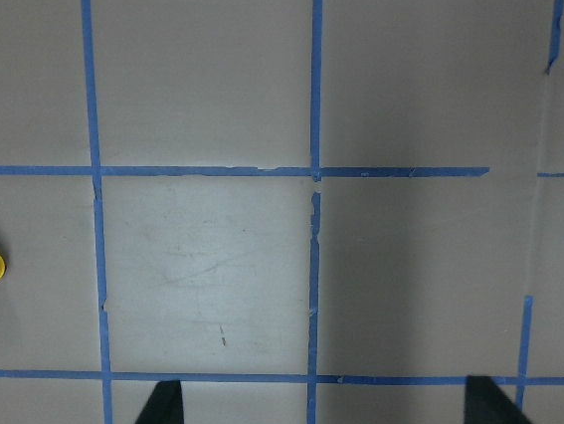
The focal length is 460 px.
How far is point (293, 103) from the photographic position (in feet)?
1.613

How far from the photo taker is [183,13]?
47.9 centimetres

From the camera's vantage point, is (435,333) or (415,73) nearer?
(415,73)

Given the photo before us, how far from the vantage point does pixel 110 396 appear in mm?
537

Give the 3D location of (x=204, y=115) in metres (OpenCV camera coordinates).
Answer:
(-0.083, -0.102, 0.493)

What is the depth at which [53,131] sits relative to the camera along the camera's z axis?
1.626 feet

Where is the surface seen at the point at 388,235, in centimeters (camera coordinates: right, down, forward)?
(11.8, 2.6, 51.1)

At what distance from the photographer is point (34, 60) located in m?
0.486

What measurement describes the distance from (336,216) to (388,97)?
0.456ft

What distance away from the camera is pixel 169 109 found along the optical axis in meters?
0.493

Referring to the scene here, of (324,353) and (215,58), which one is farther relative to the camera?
(324,353)

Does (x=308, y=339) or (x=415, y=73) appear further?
(x=308, y=339)

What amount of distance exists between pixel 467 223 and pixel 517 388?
21.1cm

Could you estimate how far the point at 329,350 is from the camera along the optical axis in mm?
529

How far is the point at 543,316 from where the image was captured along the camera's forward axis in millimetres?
525

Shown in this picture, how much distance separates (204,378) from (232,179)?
234 mm

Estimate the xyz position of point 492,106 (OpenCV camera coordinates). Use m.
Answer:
(0.226, -0.112, 0.492)

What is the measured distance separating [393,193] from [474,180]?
90 mm

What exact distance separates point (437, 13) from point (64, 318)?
20.70 inches

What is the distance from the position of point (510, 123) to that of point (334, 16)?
0.220 meters

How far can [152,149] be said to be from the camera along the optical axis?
49.8cm
